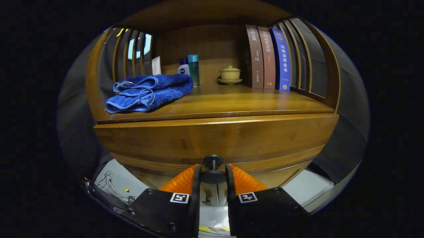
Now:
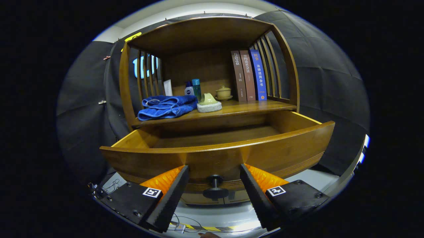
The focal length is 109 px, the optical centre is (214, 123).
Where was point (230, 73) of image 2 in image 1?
[241, 52]
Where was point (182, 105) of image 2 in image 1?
[165, 89]
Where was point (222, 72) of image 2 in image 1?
[231, 50]
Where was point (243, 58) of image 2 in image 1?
[262, 34]
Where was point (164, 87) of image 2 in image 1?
[151, 65]
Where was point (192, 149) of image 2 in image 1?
moved
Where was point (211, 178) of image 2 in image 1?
moved
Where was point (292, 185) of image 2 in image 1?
on the gripper
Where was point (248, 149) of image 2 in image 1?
moved
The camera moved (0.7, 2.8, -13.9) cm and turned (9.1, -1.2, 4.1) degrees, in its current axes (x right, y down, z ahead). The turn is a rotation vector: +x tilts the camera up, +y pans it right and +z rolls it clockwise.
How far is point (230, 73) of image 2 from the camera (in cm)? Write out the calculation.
Match in image 1: (241, 52)
Lens distortion: too large to triangulate
Estimated depth ≈ 54.0 cm
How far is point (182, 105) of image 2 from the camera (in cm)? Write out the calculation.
Match in image 1: (165, 89)
Lens distortion: too large to triangulate
Estimated depth ≈ 33.6 cm
